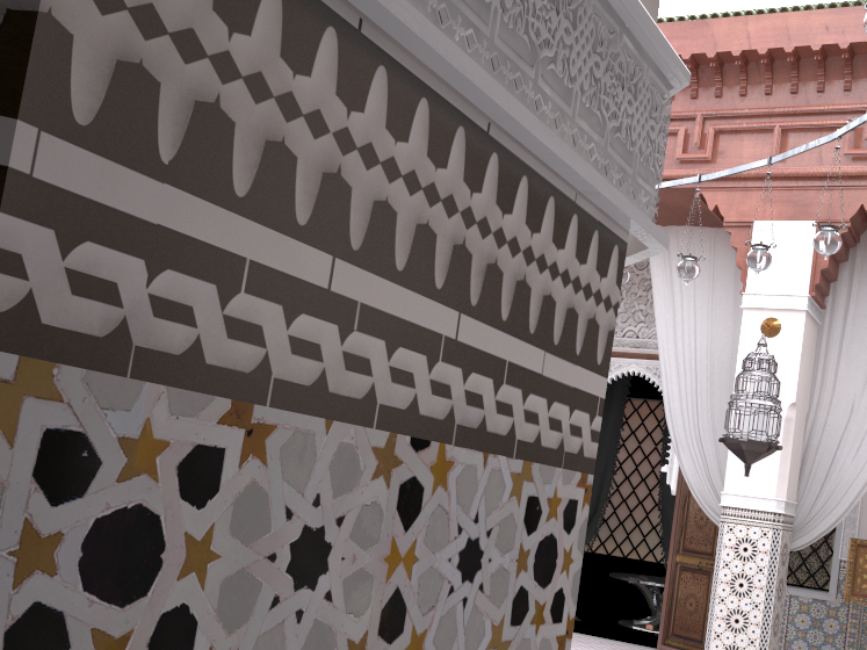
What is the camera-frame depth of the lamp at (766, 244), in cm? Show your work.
Edge pixels: (768, 157), (772, 260)
Actual size across the line of sight ≈ 31.5 cm
Size in pixels = sqrt((772 - 768)^2 + (260 - 157)^2) = 103 px
Focal length ≈ 1030 px
Depth = focal length * actual size / size in pixels = 1030 * 31.5 / 103 = 315.0 cm
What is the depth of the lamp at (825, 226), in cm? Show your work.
Edge pixels: (839, 139), (822, 256)
Actual size across the line of sight ≈ 32.9 cm
Size in pixels = sqrt((839 - 822)^2 + (256 - 139)^2) = 118 px
Depth = focal length * actual size / size in pixels = 1030 * 32.9 / 118 = 287.2 cm
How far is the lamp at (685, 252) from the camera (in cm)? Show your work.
Edge pixels: (699, 180), (693, 280)
Actual size across the line of sight ≈ 33.3 cm
Size in pixels = sqrt((699 - 693)^2 + (280 - 180)^2) = 100 px
Depth = focal length * actual size / size in pixels = 1030 * 33.3 / 100 = 343.0 cm
